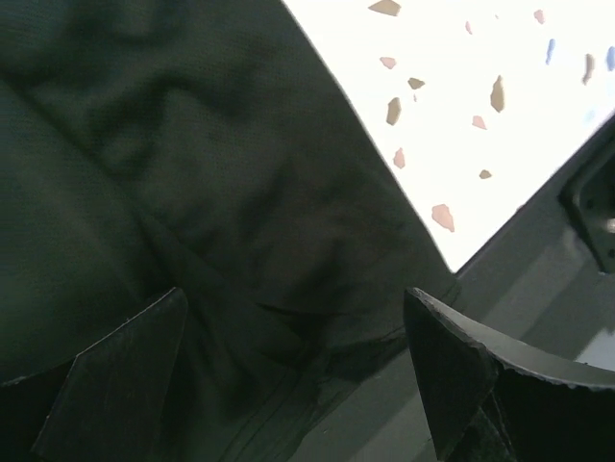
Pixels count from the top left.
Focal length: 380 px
Query: Does the black cloth seen at (186, 149) lie left or right of the jaws? Return JSON.
Result: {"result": "left"}
Query: How far is the black cloth seen at (186, 149) beyond where the jaws currently end, along the gripper axis (meters)? Return JSON.
Result: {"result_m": 0.040}
